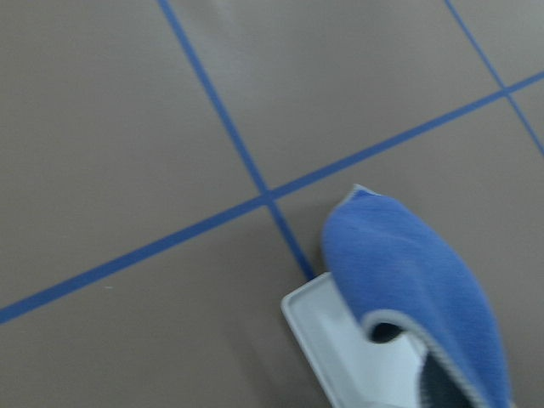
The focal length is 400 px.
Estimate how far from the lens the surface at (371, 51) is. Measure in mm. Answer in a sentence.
It's about 479 millimeters away.

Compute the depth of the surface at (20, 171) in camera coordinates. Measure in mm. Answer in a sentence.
I'd say 311 millimeters.

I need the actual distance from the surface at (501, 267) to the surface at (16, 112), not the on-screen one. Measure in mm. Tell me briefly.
Close to 510 millimeters.

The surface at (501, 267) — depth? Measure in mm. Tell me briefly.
Around 450 millimeters.

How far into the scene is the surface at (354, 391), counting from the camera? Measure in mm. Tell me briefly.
Roughly 348 millimeters.

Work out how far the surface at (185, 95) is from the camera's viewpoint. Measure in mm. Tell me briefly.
Maybe 378 millimeters.

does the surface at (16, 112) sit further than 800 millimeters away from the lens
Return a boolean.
False

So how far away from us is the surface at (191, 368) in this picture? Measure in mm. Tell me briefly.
Approximately 312 millimeters.

